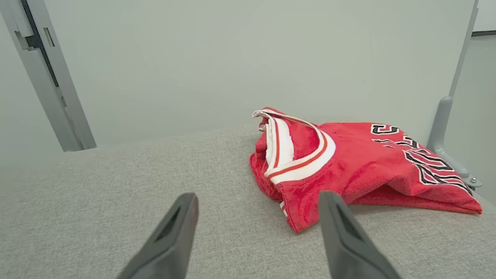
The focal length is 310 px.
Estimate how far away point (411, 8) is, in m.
0.706
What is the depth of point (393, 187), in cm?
26.5
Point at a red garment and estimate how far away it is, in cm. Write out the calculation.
Pixel: (359, 160)
Edge pixels: (251, 165), (474, 197)
Span in the image = sqrt((474 - 251)**2 + (197 - 165)**2) = 225 px
True span ~ 21.4 cm
Distance = focal length * true span / span in the image = 310 * 21.4 / 225 = 29.5 cm
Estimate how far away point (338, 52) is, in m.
0.724
